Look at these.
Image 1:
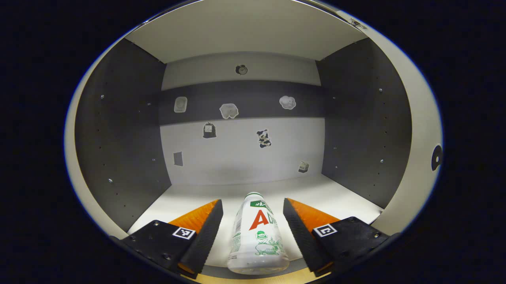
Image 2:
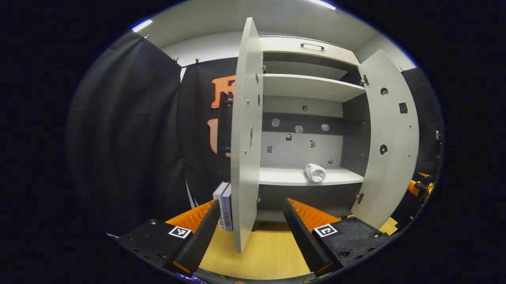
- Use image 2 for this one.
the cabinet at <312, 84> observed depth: 46 cm.
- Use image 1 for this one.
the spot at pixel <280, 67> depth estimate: 30 cm.
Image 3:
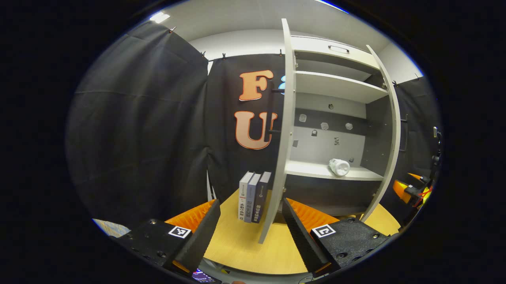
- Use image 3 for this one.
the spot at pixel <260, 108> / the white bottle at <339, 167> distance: 70 cm.
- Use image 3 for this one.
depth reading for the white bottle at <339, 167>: 37 cm.
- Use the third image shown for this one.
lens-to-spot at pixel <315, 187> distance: 64 cm.
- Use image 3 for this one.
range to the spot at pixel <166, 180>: 62 cm.
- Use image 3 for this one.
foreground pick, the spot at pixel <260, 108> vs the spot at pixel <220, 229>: The spot at pixel <220, 229>.
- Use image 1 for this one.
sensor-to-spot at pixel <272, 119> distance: 33 cm.
